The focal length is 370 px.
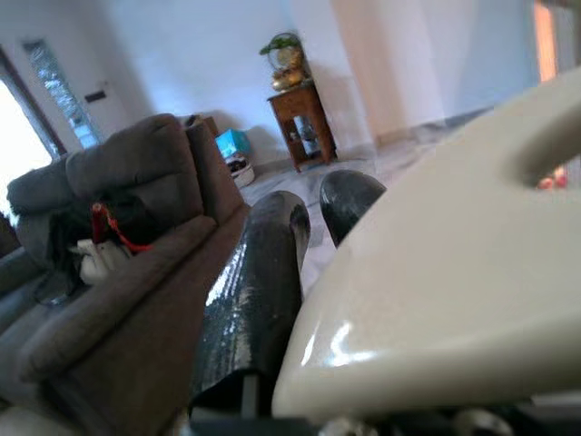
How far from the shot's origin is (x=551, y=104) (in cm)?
8.6

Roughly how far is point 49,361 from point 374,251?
1.048 m

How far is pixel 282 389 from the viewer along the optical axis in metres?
0.077

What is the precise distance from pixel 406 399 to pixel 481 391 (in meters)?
0.012

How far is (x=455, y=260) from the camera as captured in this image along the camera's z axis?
2.53 inches

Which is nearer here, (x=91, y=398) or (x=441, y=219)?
(x=441, y=219)

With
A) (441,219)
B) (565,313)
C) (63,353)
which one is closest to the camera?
(565,313)

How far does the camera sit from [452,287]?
0.201 feet

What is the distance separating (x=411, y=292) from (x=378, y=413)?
22 mm

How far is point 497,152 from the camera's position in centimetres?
7.9

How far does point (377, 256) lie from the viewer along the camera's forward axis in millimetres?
79

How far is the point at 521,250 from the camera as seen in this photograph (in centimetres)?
5.8

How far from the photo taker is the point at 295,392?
0.074 metres

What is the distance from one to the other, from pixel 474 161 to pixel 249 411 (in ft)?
0.240

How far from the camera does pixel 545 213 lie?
6.1 cm

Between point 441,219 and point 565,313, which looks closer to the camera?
point 565,313

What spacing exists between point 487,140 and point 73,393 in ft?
3.772

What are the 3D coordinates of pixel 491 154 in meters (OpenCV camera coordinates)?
(0.043, -0.012, 0.079)

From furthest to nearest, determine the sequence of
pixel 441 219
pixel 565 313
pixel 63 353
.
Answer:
pixel 63 353
pixel 441 219
pixel 565 313

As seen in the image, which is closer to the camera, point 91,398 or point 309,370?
point 309,370

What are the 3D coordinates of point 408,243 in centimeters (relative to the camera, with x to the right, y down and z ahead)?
(2.4, 0.6, 7.4)

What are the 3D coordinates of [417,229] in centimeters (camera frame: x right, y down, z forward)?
(2.6, 0.4, 7.5)
